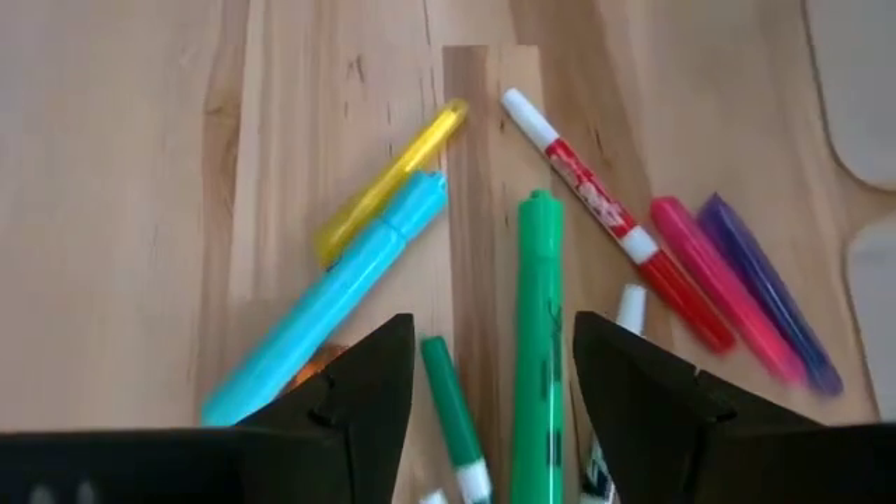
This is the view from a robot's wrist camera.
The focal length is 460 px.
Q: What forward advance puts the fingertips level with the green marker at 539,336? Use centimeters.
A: Projected onto the approach axis, the distance from the fingertips to the green marker at 539,336 comes to 4.6 centimeters.
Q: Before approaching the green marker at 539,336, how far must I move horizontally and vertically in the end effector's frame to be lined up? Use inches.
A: In the end effector's frame, pointing the fingers straight at the green marker at 539,336 calls for a shift of 0.8 inches right and 1.2 inches down.
